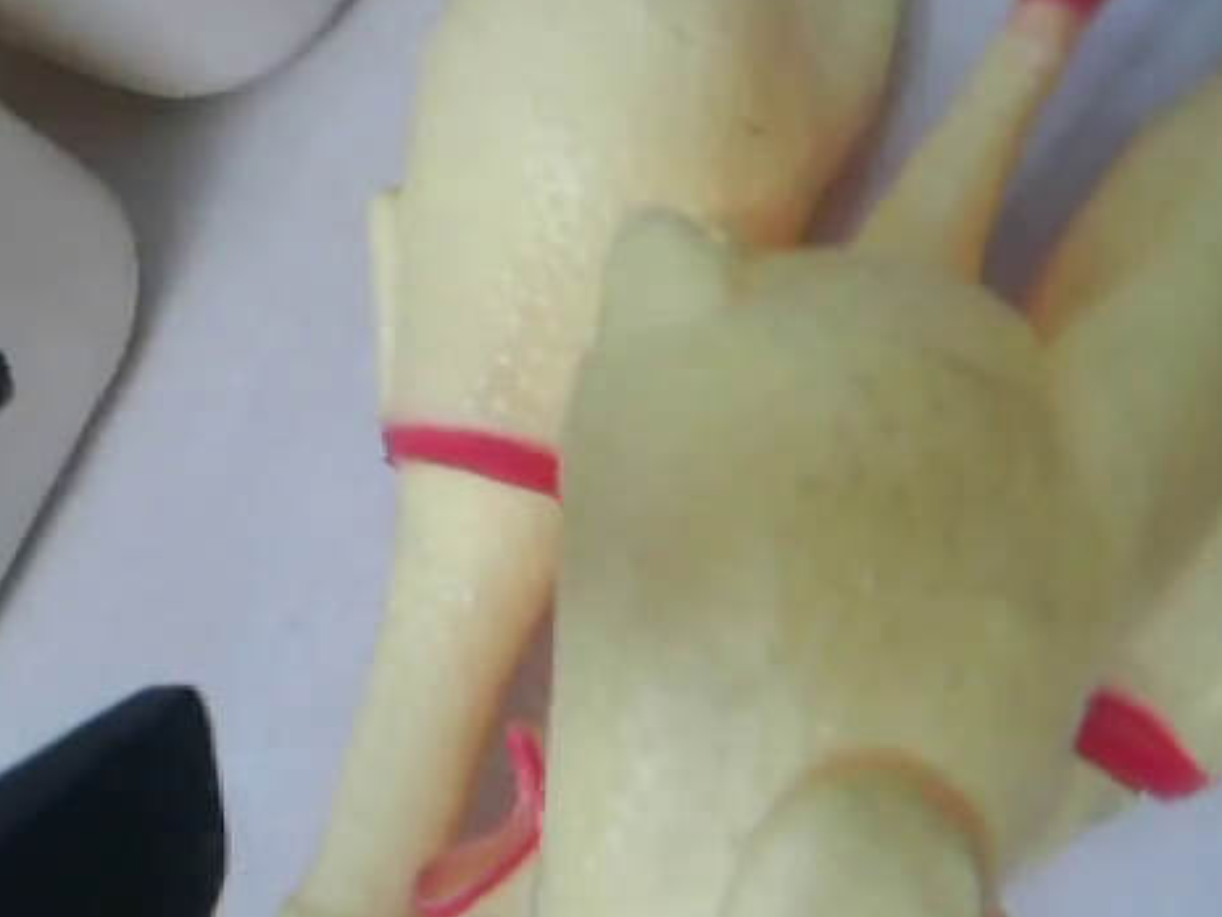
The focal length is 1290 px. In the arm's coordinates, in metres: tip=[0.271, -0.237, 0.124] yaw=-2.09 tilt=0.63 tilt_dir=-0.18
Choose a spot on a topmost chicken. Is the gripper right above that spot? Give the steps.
Topmost chicken: at (812, 578)
Where the gripper would land: (802, 774)
Gap right in the image ≈ 0.003 m
Gap up in the image ≈ 0.021 m
Image right, in the arm's axes = (cos(yaw), sin(yaw)) = (cos(-2.09), sin(-2.09)) = (-0.496, -0.868)
Image up, in the arm's axes = (-sin(yaw), cos(yaw)) = (0.868, -0.496)
Move = gap right × image right + gap up × image up = 0.003 × (-0.496, -0.868) + 0.021 × (0.868, -0.496) = (0.017, -0.013) m
Target = tip + move = (0.271, -0.237) + (0.017, -0.013) = (0.288, -0.250) m
Distance to move = √(0.017² + (-0.013)²) = 0.021 m
Lined up (within 0.02 m)? 0.021 ≥ 0.02, so no
